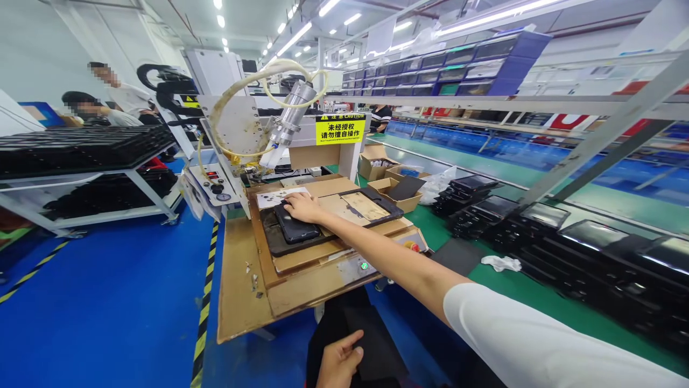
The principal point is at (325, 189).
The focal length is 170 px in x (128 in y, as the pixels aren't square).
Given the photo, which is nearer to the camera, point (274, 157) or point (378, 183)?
point (274, 157)

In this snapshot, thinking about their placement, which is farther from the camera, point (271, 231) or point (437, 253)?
point (437, 253)

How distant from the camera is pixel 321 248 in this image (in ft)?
1.357

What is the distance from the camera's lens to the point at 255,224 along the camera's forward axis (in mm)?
545

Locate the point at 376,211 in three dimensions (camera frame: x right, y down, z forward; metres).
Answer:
(0.160, 0.093, 0.529)

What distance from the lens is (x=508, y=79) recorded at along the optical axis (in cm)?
65.3

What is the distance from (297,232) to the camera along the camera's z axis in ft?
1.344

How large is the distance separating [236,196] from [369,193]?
0.498 meters

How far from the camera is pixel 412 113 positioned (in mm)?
7333

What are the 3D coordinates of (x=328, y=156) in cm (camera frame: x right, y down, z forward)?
(1.0, -20.9, 79.5)

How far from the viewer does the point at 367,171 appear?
1015 millimetres

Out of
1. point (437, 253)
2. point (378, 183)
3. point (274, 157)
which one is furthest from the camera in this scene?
point (378, 183)

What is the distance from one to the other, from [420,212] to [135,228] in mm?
2457

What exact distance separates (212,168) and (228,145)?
0.174 meters

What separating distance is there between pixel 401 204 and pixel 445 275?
0.438 meters

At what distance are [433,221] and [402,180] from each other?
0.265m

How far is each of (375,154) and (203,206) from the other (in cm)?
95.2

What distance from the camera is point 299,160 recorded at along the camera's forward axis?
0.770 metres

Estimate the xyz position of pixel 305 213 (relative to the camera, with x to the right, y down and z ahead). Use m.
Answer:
(-0.052, 0.078, 0.423)

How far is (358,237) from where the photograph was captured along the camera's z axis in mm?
346

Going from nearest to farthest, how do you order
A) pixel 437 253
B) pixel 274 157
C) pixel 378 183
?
pixel 274 157 → pixel 437 253 → pixel 378 183

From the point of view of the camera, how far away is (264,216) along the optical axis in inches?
19.19
